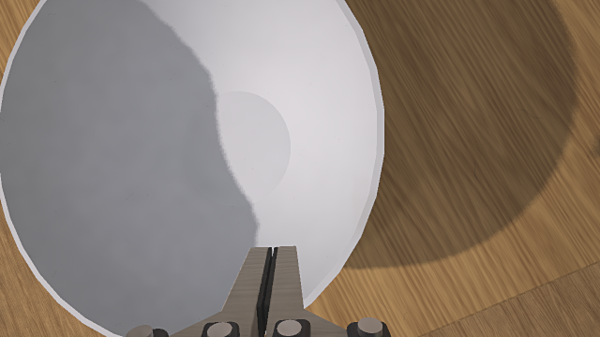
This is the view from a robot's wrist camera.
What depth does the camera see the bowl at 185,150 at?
0.246 meters.
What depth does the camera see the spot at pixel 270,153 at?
0.232 meters.
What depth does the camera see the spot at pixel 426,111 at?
0.215 meters.
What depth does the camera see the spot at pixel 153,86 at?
0.234 meters.
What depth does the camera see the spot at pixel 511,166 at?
0.204 meters.
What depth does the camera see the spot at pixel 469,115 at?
0.210 meters.
